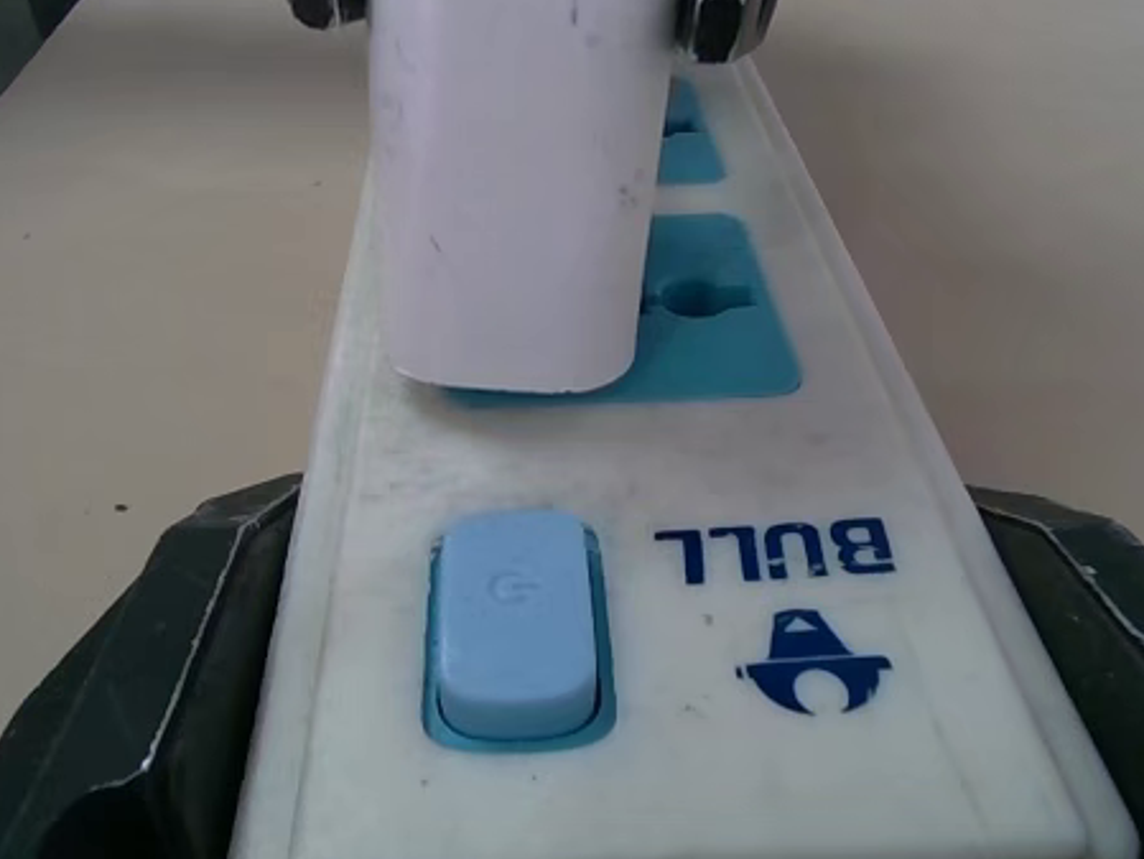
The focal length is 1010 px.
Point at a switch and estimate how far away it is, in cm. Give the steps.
Position in the image: (515, 641)
Edges: (434, 625), (594, 625)
Size in the image = 594 - 434 = 160 px
Physical size: about 1.1 cm
Depth = focal length * physical size / size in the image = 1010 * 1.1 / 160 = 6.9 cm
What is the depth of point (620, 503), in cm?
8.2
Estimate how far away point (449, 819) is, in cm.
6.3
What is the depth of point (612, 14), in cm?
7.3
